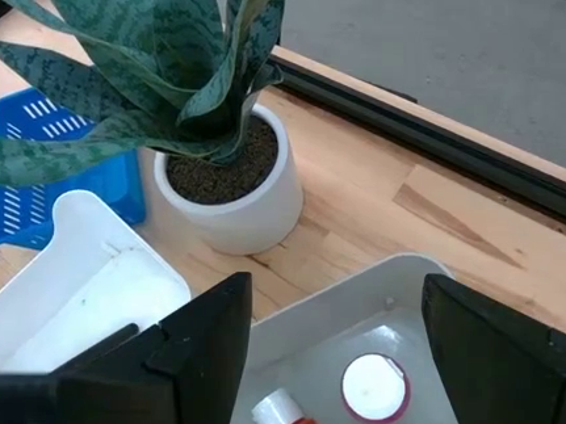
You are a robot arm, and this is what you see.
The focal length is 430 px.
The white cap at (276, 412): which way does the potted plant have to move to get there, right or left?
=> right
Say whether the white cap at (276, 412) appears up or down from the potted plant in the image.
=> down
